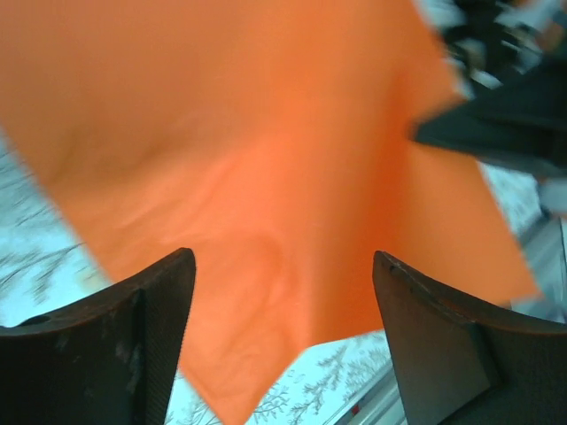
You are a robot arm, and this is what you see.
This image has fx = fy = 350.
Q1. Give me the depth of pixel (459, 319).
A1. About 7.6 centimeters.

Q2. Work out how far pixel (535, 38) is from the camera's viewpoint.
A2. Roughly 45.0 centimeters.

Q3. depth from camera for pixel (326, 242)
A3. I'd estimate 29.1 centimeters.

